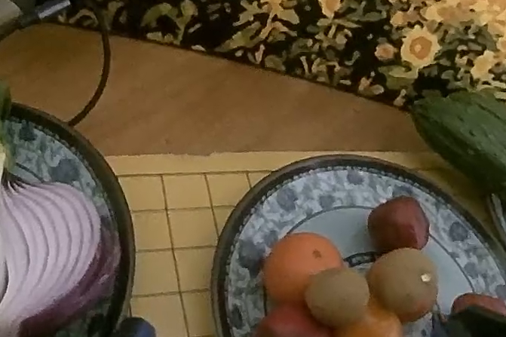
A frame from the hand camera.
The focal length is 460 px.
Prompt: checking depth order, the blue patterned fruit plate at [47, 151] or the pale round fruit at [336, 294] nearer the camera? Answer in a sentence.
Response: Of the blue patterned fruit plate at [47, 151] and the pale round fruit at [336, 294], the lower depth value goes to the pale round fruit.

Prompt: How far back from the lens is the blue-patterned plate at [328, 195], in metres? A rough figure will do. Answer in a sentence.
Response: The blue-patterned plate at [328, 195] is at a depth of 0.25 m.

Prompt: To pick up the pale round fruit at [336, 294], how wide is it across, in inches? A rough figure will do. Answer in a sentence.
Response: Side to side, the width of the pale round fruit at [336, 294] is about 1 in.

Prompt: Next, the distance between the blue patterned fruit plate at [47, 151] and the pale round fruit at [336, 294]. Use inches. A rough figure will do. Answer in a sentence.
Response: In the real scene, the blue patterned fruit plate at [47, 151] and the pale round fruit at [336, 294] are separated by 6 in, point to point.

